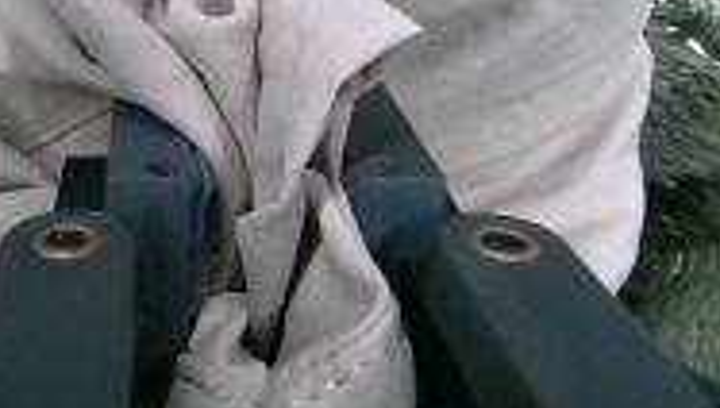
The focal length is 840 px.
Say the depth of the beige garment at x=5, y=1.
Roughly 3.7 inches.

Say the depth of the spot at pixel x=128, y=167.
Roughly 3.1 inches.

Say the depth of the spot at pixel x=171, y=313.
Roughly 3.2 inches.

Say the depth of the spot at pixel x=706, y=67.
Roughly 7.3 inches.

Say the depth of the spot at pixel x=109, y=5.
Roughly 3.3 inches.

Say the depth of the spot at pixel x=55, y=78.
Roughly 3.9 inches.

